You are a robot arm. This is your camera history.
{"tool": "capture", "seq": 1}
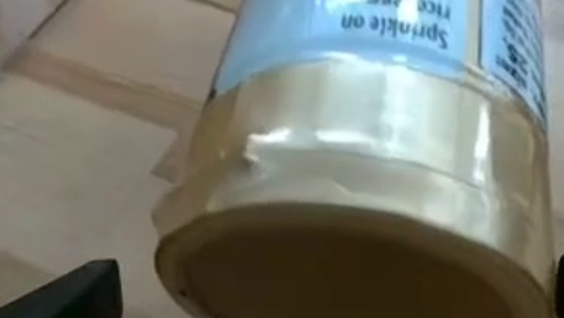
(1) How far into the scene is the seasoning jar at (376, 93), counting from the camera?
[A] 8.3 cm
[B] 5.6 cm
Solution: A
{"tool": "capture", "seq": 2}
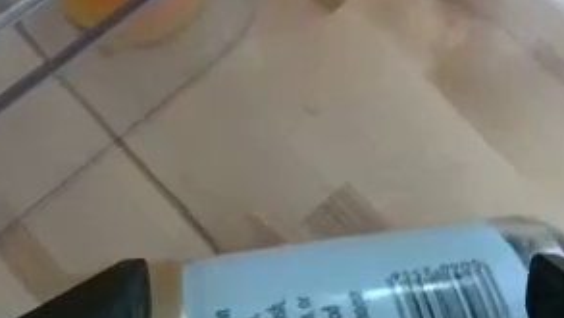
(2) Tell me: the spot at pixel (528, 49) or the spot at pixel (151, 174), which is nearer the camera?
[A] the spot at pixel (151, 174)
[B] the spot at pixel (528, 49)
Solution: A
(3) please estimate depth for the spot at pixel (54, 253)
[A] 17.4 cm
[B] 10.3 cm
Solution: A
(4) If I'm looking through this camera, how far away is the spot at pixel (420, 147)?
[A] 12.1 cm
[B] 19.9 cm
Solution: B
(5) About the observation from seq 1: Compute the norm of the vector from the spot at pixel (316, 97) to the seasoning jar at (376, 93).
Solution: 0.8 cm
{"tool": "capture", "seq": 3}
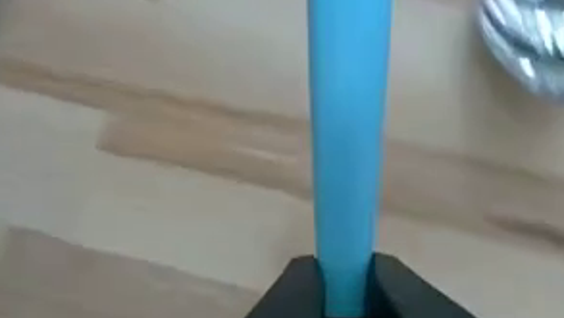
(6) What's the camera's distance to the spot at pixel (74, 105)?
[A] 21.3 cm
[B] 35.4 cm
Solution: A
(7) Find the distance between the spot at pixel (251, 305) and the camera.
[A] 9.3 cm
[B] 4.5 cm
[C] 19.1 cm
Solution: C
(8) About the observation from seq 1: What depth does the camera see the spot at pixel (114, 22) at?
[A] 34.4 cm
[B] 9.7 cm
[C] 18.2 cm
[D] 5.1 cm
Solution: C
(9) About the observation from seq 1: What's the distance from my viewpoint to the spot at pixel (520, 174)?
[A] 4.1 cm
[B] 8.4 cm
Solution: B
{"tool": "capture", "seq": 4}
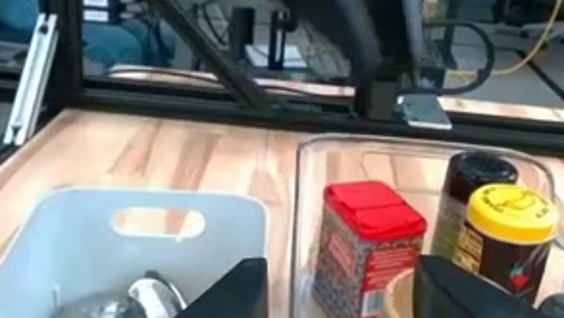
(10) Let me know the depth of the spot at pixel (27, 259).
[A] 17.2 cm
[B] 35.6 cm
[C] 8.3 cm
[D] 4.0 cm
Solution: B
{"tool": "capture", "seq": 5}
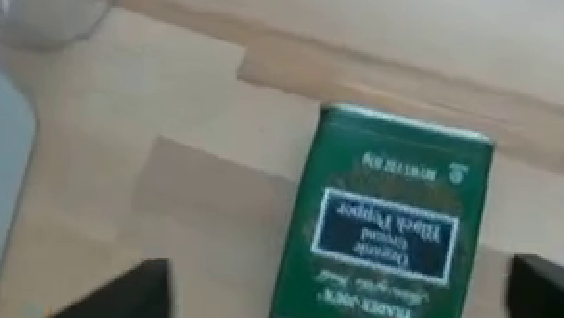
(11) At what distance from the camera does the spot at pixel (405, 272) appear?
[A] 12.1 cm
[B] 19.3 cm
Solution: B
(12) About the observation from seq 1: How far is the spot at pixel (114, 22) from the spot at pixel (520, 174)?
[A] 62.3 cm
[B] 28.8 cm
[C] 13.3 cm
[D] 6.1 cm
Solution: C
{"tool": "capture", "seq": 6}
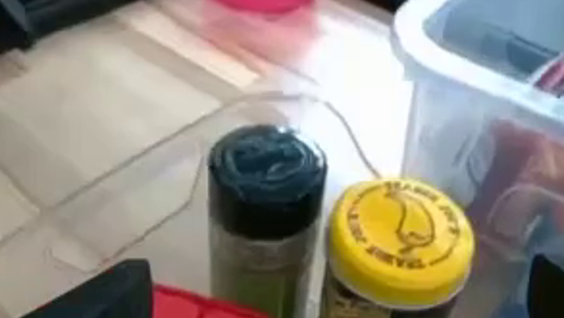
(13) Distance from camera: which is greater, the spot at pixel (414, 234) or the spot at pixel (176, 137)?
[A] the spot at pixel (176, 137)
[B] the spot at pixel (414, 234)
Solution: A
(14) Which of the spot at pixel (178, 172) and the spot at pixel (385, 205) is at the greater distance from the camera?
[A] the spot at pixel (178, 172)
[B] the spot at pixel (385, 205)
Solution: A
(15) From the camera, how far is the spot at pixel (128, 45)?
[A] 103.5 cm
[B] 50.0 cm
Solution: B
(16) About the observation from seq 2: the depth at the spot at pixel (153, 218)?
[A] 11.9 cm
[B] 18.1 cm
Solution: B
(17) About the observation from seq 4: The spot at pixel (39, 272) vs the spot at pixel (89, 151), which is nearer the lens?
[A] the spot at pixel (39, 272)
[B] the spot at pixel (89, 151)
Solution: A
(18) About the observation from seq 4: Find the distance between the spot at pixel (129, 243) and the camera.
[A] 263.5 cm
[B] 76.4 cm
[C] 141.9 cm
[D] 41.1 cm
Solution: D
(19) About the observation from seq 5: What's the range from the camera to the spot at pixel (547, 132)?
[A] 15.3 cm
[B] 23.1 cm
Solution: B
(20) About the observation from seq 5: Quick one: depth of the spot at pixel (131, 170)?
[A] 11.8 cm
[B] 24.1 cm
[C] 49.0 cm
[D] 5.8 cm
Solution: B
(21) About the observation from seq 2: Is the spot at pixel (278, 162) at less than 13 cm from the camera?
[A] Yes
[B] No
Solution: B
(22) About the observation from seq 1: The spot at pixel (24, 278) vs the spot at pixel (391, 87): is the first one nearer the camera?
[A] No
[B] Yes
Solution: A
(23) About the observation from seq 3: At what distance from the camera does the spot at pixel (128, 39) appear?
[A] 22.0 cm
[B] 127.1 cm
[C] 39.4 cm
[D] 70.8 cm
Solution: A
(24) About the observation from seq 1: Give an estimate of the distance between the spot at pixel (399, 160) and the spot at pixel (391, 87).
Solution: 1.1 cm
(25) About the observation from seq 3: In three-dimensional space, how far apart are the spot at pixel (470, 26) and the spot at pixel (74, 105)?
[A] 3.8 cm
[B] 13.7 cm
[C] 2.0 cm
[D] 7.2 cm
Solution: B
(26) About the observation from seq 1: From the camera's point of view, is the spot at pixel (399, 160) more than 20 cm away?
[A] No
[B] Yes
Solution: A
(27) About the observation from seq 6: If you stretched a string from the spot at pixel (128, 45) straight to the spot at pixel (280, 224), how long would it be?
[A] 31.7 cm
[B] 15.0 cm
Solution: A
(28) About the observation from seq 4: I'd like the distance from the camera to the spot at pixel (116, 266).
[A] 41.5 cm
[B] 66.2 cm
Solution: A
